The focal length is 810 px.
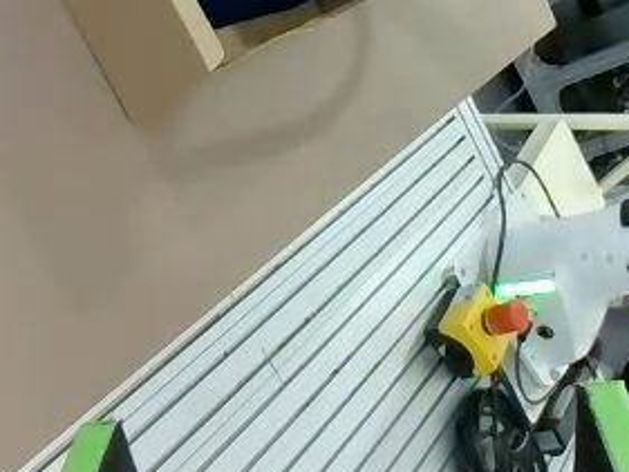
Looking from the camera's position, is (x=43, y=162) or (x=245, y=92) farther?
(x=245, y=92)

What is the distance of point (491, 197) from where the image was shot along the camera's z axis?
3.488ft

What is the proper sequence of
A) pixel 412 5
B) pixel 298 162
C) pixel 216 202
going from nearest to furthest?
pixel 216 202, pixel 298 162, pixel 412 5

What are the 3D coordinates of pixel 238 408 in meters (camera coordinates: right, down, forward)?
(-0.066, 0.150, 0.695)

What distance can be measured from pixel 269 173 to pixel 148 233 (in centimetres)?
12.1

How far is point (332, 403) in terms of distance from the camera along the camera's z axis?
0.777 m

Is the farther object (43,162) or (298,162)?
(298,162)

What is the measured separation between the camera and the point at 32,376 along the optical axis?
1.388ft

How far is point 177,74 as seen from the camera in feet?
1.543

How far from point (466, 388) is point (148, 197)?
55.2 centimetres

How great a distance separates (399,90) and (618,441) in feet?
2.097

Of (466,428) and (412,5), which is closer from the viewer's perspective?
(412,5)

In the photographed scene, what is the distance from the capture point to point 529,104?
110.82 inches

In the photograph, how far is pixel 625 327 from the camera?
9.593ft

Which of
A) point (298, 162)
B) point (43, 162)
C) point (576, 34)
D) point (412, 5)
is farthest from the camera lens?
point (576, 34)

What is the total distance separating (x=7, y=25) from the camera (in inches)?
17.82

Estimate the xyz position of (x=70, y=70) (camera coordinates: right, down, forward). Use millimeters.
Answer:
(-151, -101, 481)

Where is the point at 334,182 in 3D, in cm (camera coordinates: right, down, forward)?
(1.6, -4.2, 63.8)

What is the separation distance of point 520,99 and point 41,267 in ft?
8.460

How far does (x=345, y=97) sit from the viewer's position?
67.0cm

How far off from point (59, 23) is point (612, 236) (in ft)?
2.174

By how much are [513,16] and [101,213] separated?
63.9cm

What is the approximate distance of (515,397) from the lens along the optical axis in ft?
3.119
